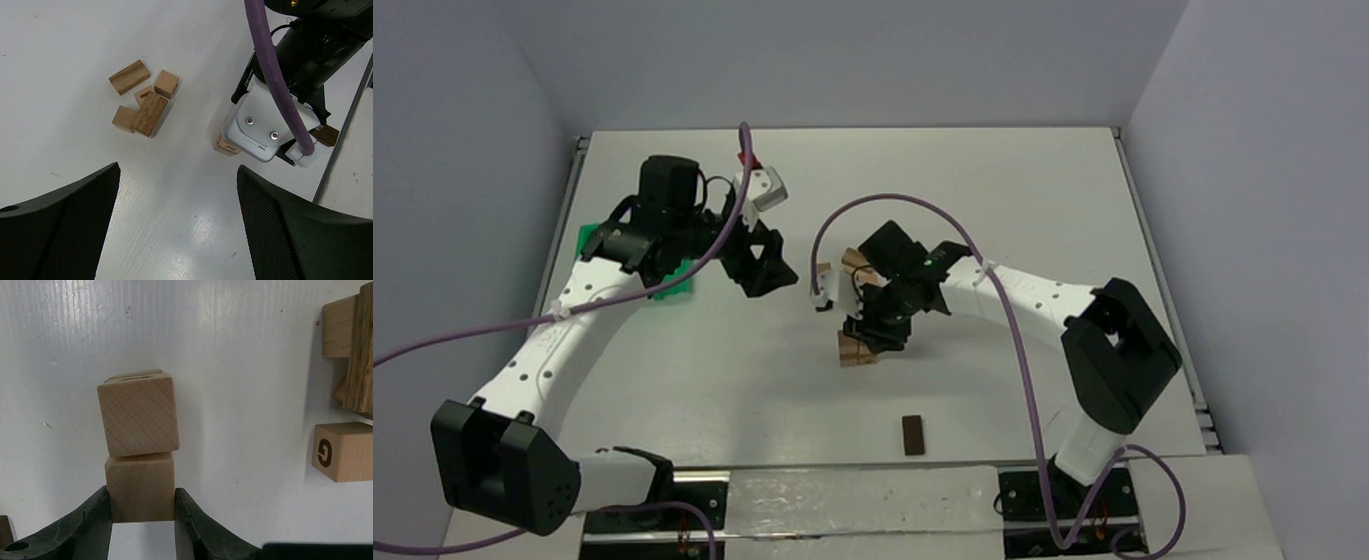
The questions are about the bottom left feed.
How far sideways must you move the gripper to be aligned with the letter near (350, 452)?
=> Right 11.8 cm
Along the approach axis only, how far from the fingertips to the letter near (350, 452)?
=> 2.9 cm
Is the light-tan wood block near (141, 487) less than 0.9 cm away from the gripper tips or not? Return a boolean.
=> False
